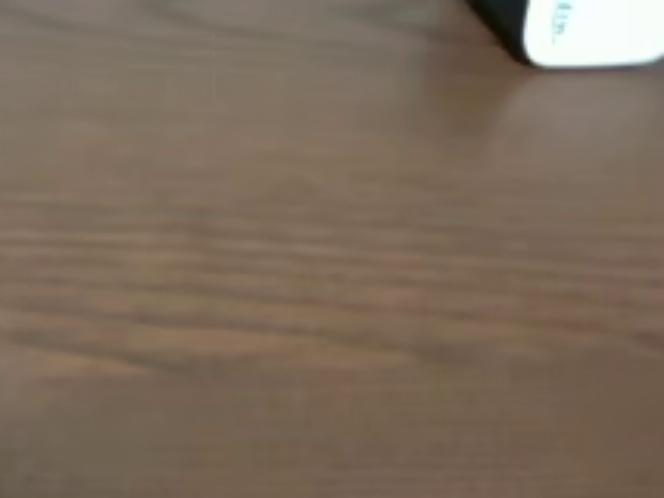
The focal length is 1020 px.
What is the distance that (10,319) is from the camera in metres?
0.31

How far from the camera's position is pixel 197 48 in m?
0.47

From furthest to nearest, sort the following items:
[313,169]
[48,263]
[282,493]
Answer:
[313,169] > [48,263] > [282,493]

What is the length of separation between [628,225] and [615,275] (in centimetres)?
3.5

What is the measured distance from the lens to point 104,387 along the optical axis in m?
0.30

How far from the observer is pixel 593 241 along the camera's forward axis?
40.0cm

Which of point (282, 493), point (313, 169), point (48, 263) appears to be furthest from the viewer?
point (313, 169)

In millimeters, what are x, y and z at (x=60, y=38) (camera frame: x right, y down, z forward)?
(-126, -97, 455)

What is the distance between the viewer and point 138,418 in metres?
0.29

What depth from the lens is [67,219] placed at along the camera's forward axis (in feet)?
1.17

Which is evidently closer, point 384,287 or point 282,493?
point 282,493

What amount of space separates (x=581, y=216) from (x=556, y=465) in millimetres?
133

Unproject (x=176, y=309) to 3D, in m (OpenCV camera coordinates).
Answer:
(-0.052, 0.020, 0.331)

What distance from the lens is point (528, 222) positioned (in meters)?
0.40

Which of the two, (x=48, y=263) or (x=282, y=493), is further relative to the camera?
(x=48, y=263)

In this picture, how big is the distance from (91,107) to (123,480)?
0.631 ft

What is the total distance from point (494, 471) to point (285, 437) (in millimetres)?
62

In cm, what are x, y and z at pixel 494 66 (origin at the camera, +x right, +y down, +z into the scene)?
(7.6, -8.8, 49.7)

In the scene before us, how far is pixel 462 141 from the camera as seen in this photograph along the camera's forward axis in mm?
440

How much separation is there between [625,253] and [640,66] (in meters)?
0.16

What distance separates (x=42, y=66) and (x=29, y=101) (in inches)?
1.10

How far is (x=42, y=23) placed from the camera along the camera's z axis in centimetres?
46.3
